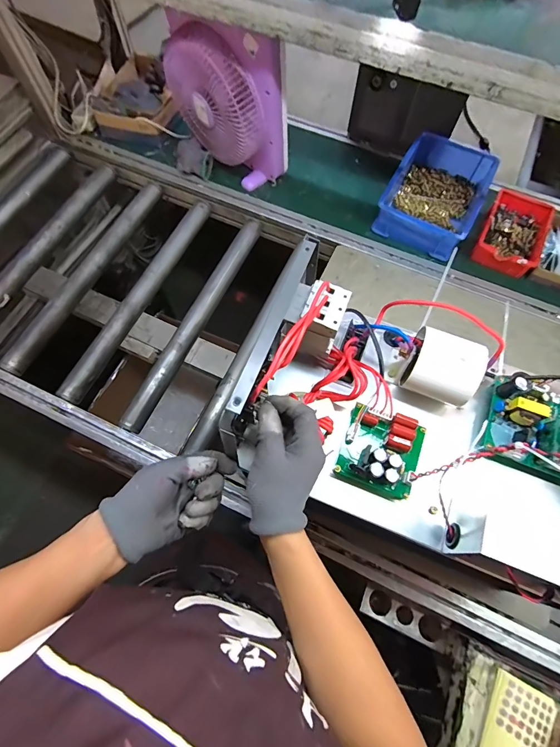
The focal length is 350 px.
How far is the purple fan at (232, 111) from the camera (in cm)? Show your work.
Endpoints: (235, 26), (246, 191)
True size ≈ 36.8 cm
Apparent size = √((246 − 235)² + (191 − 26)²) = 165 px
Depth = focal length × true size ÷ apparent size = 350 × 36.8 ÷ 165 = 78.1 cm
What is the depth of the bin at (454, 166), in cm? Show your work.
Endpoints: (457, 142), (413, 248)
True size ≈ 28.3 cm
Apparent size = √((457 − 413)² + (248 − 142)²) = 115 px
Depth = focal length × true size ÷ apparent size = 350 × 28.3 ÷ 115 = 86.1 cm
